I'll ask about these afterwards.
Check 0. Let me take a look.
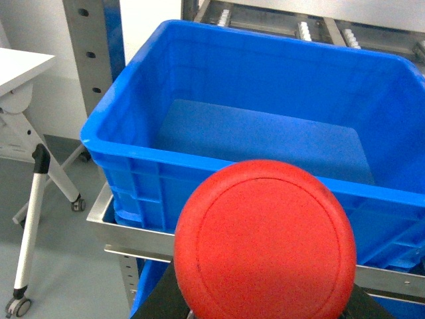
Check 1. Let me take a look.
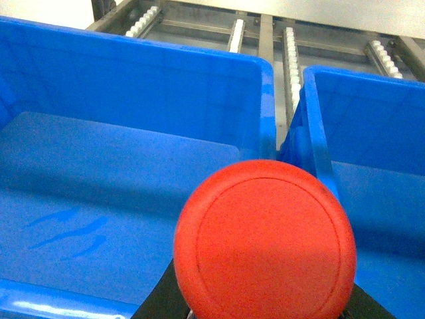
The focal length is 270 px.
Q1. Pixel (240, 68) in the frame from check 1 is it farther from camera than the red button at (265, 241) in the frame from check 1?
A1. yes

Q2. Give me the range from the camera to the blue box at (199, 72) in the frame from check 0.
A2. 0.506 m

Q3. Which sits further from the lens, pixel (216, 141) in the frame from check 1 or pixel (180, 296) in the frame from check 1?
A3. pixel (216, 141) in the frame from check 1

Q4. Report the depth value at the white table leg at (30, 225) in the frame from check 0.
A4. 0.893 m

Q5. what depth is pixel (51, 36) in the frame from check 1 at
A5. 0.351 m

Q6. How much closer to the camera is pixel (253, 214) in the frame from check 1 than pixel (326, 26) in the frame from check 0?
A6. 0.859 m

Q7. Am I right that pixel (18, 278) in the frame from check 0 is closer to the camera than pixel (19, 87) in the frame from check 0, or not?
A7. no

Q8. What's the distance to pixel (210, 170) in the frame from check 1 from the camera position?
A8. 0.412 m

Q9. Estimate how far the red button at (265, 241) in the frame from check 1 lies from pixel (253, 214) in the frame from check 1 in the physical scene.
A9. 0.007 m

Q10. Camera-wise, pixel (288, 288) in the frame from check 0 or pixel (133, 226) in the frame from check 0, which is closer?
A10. pixel (288, 288) in the frame from check 0

